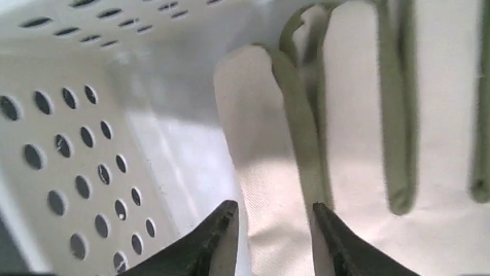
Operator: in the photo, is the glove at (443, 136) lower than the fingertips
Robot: No.
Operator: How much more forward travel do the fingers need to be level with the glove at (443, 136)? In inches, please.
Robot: Something like 1.1 inches.
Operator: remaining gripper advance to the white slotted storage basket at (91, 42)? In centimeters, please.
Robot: Approx. 4.1 centimeters.
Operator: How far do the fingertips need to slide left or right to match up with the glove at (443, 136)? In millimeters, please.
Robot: Around 67 millimeters right.
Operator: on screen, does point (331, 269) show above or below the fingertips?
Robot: Point (331, 269) appears below the fingertips in the photo.
